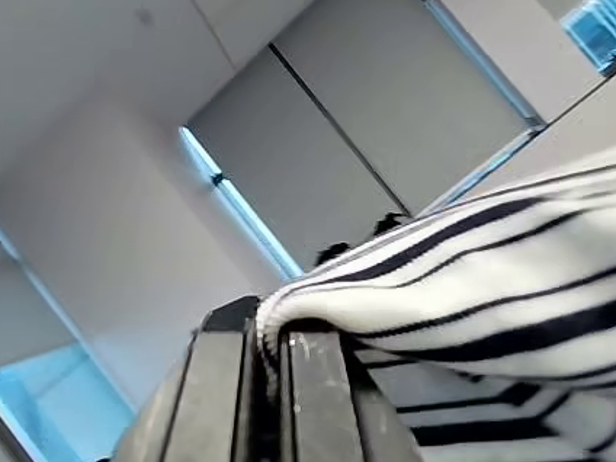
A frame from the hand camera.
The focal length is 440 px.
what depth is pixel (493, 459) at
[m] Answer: Looks like 0.105 m.
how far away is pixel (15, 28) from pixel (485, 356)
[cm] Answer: 244.4 cm
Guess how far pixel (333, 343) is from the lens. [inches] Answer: Depth: 3.0 in.
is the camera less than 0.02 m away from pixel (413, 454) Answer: Nope.
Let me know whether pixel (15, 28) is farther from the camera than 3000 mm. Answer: Nope.
